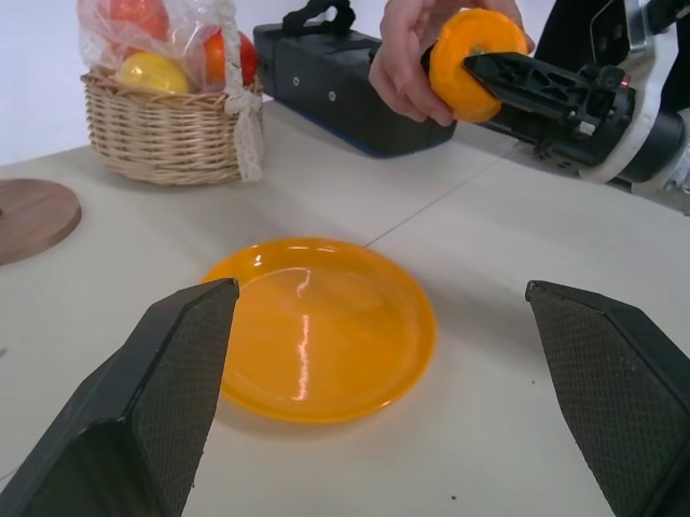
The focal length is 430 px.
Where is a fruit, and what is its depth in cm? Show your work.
Pixel: (147, 70)
Edge pixels: (152, 89), (158, 55)
Apparent span = √((158 - 152)² + (89 - 55)²) = 35 px
Real span ≈ 3.5 cm
Distance = focal length · real span / apparent span = 430 · 3.5 / 35 = 43.0 cm
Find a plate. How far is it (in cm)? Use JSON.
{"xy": [334, 331], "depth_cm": 34.1}
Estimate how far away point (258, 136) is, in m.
0.503
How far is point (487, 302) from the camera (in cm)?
39.1
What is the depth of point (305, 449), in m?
0.265
